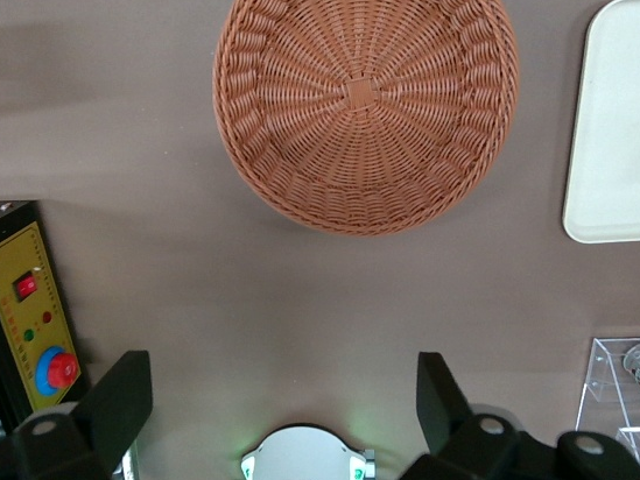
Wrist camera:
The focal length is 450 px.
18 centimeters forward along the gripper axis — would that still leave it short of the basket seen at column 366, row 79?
Yes
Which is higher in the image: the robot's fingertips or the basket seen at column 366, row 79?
The basket seen at column 366, row 79
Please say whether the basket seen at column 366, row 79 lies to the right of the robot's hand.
Yes
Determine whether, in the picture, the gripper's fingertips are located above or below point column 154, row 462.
Above
